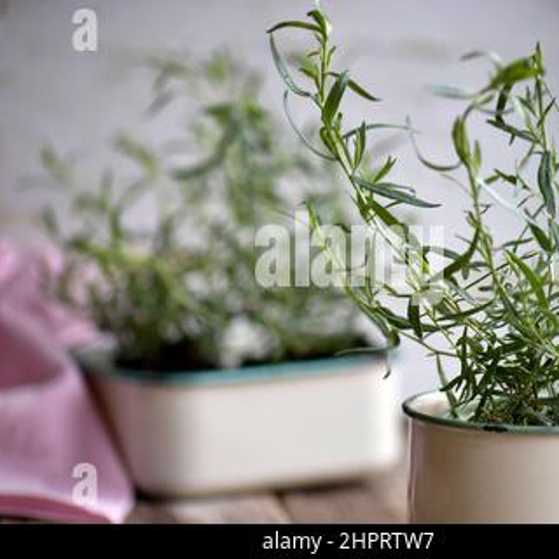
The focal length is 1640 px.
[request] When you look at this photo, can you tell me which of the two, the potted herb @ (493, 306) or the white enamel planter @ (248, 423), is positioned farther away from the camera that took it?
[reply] Measured from the camera, the farther of the potted herb @ (493, 306) and the white enamel planter @ (248, 423) is the white enamel planter.
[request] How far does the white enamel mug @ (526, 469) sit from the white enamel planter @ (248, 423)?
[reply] The white enamel planter @ (248, 423) and the white enamel mug @ (526, 469) are 31.5 centimetres apart.
